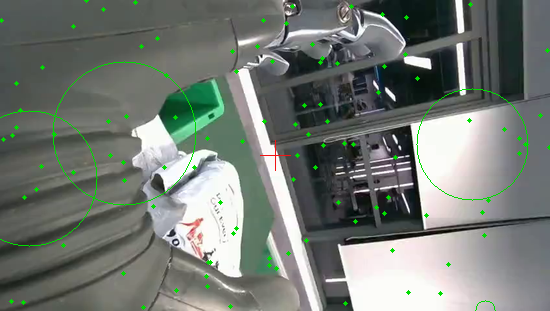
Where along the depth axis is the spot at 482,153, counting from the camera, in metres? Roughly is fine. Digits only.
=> 2.1
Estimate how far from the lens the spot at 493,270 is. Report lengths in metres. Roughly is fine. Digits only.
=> 2.3
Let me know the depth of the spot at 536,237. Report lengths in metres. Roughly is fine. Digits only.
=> 2.1
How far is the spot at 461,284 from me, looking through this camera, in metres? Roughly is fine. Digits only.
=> 2.3
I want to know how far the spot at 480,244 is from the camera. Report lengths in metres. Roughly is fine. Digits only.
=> 2.2
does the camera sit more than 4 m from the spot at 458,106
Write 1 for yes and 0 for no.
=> 0
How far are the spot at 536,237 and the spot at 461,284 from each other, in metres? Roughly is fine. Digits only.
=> 0.7
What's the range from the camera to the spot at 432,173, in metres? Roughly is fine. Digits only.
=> 2.3
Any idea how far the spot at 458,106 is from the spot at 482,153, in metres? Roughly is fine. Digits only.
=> 0.4
